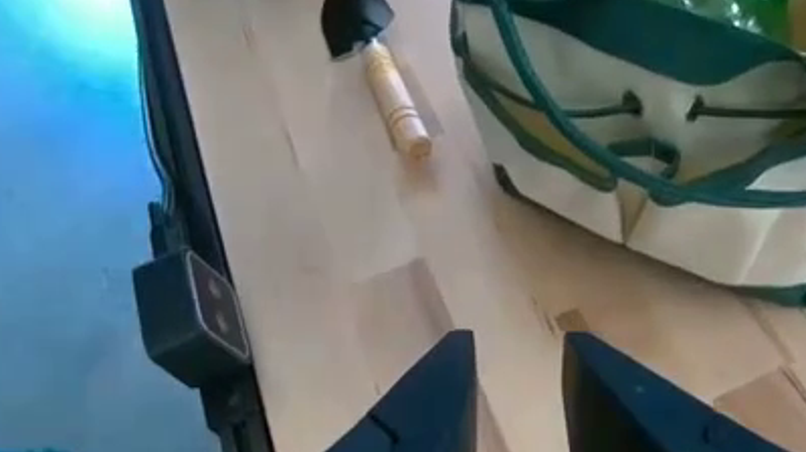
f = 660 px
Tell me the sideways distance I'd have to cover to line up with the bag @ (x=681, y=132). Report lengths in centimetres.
right by 5.9

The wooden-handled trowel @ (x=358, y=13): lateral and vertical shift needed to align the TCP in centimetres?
left by 8.0 and up by 4.7

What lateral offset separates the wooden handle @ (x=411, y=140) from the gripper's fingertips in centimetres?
left by 4.1

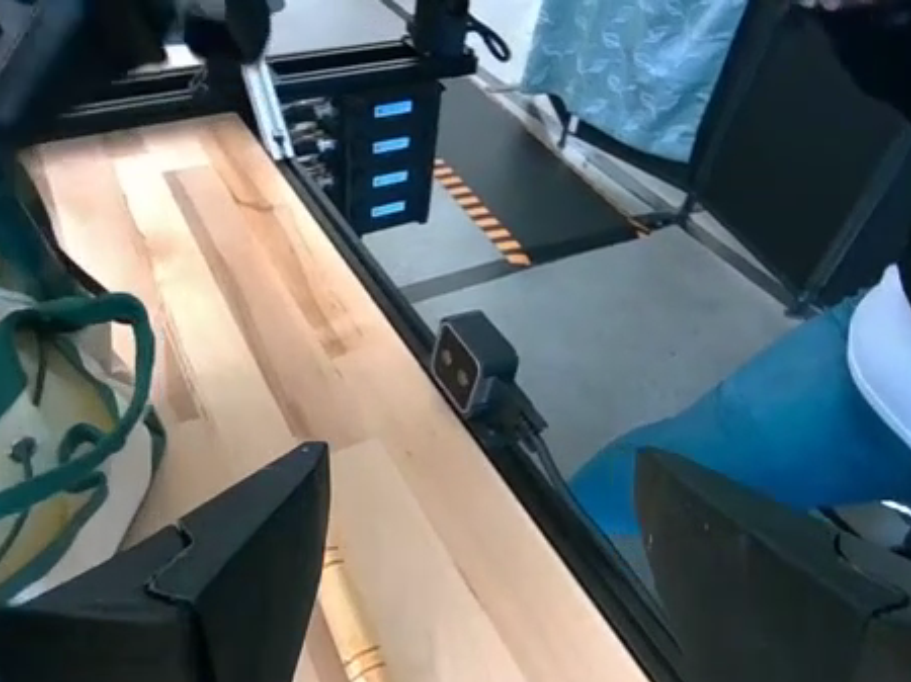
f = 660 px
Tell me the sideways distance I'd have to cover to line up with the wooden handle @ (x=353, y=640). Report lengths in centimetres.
left by 4.3

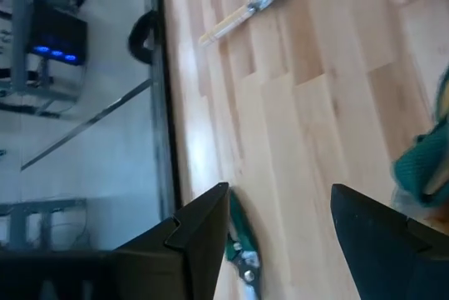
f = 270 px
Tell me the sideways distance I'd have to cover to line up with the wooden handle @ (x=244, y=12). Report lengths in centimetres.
left by 3.5

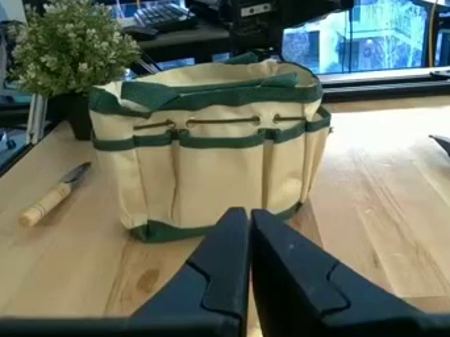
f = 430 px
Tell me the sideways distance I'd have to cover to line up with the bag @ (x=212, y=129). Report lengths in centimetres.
left by 1.2

